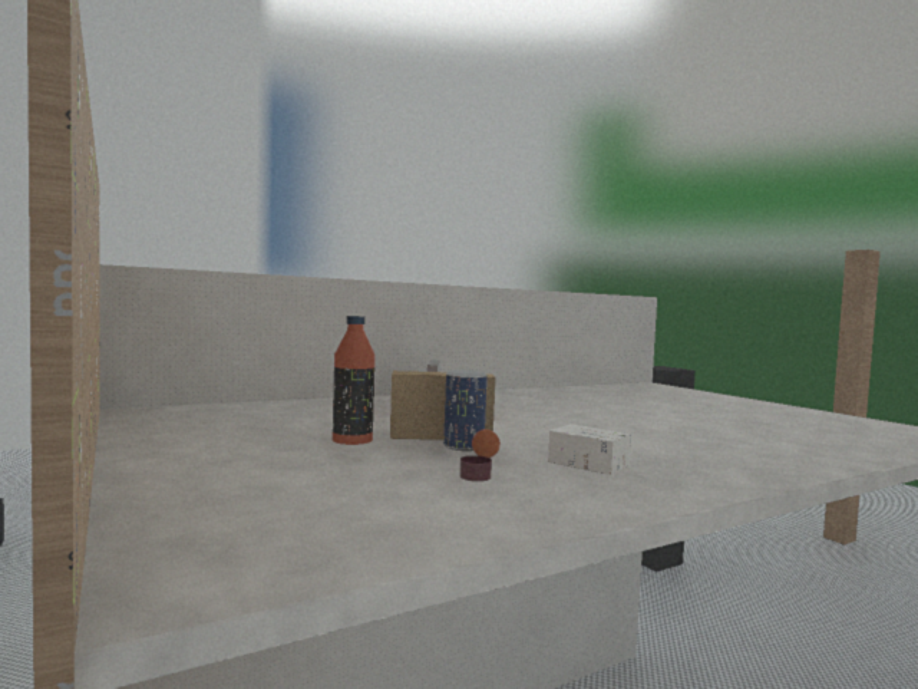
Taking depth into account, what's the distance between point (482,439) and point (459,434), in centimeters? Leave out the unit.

6.0

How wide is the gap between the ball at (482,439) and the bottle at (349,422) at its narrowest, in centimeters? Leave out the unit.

17.7

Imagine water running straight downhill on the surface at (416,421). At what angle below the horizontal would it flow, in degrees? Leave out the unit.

90

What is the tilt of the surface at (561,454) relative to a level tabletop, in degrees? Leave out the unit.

90

